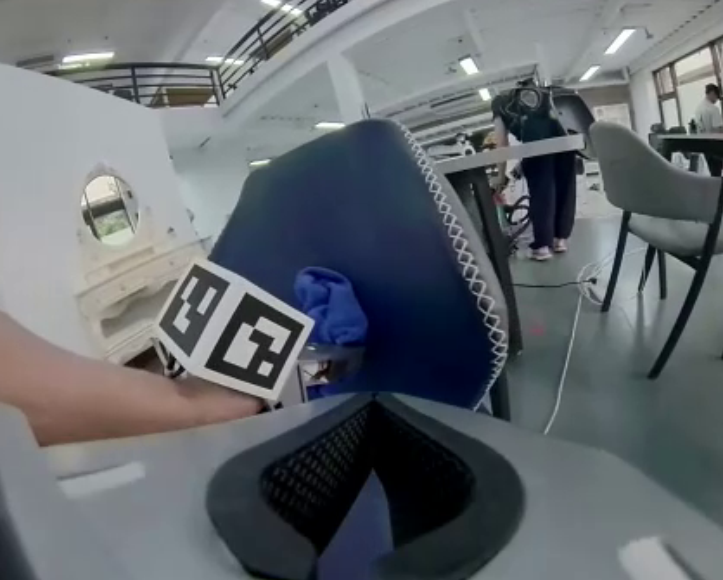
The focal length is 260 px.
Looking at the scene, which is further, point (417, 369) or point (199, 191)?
point (199, 191)

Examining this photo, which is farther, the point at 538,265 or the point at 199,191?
the point at 199,191

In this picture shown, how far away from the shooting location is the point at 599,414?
580 mm

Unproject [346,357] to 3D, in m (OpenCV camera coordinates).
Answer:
(-0.015, 0.065, 0.251)

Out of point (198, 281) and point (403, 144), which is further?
point (403, 144)

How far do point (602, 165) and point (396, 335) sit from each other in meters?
0.91

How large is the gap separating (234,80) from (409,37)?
303.7cm

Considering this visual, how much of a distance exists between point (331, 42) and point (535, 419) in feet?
12.32

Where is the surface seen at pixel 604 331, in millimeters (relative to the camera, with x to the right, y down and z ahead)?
(1007, 190, 838)

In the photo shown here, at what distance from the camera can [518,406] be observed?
746 mm

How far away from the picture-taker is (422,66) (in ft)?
11.44

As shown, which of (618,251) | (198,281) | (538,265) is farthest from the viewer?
(538,265)

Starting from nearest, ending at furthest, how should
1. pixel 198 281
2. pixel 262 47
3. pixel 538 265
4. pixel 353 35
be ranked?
pixel 198 281
pixel 538 265
pixel 353 35
pixel 262 47

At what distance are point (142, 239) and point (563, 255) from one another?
10.518 feet

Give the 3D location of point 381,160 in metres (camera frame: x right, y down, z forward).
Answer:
(0.018, -0.125, 0.235)

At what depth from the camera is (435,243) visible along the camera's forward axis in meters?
0.19

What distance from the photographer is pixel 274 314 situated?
17.0 cm

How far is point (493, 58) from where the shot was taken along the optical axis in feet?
10.31

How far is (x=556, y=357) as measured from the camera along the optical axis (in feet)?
2.78

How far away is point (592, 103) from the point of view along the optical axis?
14.078 ft

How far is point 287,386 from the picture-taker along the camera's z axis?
19.4 cm

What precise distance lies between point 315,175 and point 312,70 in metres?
3.54

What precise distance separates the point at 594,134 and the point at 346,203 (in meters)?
0.86
